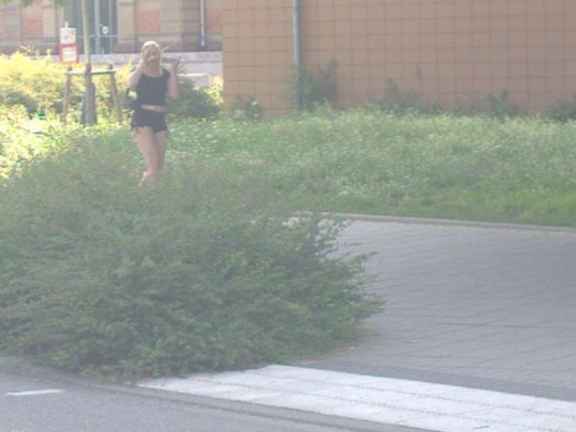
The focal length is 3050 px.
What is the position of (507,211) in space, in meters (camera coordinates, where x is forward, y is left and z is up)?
(24.56, -1.75, 0.04)

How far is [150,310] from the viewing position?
51.3 ft

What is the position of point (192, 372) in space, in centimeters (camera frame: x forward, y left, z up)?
(1549, 48, -79)

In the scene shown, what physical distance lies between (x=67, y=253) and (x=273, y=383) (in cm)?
206

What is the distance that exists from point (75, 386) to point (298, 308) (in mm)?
1303

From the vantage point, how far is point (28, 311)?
16.2 m

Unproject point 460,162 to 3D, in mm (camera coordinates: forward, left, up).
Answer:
(28292, -1595, 494)

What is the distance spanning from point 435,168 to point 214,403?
1392 cm

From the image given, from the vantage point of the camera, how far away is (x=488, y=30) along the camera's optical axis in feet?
134

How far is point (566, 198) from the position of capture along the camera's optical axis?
80.7 ft

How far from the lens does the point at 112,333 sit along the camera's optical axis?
50.9 ft

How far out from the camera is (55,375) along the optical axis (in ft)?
52.2

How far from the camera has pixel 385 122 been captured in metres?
35.4

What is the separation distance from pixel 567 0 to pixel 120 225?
24294 millimetres

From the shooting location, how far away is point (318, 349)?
1604 centimetres

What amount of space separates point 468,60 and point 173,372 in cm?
2617

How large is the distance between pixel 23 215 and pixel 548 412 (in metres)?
4.21

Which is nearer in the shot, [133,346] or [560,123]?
[133,346]

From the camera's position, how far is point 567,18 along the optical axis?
40.1 metres
